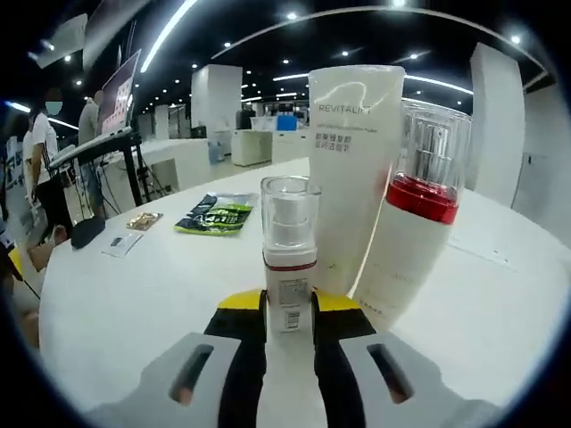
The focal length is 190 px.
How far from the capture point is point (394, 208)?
0.076m

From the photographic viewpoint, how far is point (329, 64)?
12.076 ft

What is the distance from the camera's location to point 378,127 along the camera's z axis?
0.077 m

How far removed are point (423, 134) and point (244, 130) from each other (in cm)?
343.1

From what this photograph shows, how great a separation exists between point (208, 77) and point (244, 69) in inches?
45.76

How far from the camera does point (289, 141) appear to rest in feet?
8.394

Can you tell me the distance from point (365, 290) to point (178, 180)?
189.7 centimetres

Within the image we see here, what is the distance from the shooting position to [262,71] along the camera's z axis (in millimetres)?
4232

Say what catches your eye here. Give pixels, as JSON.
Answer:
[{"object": "white table", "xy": [107, 303]}]

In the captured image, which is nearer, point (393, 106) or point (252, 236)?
point (393, 106)

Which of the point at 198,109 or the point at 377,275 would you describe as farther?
the point at 198,109

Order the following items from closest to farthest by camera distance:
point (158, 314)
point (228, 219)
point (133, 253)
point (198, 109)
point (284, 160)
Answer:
1. point (158, 314)
2. point (133, 253)
3. point (228, 219)
4. point (284, 160)
5. point (198, 109)

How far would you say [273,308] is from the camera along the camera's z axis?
0.353 feet

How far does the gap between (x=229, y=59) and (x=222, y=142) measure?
7.194 feet

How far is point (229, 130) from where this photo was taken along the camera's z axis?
370.0 centimetres

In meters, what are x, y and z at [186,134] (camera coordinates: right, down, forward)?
(-2.795, -2.053, 4.317)

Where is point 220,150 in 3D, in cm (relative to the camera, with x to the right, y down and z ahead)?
(-157.9, -136.4, 400.6)

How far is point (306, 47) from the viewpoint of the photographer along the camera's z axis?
2.946 m
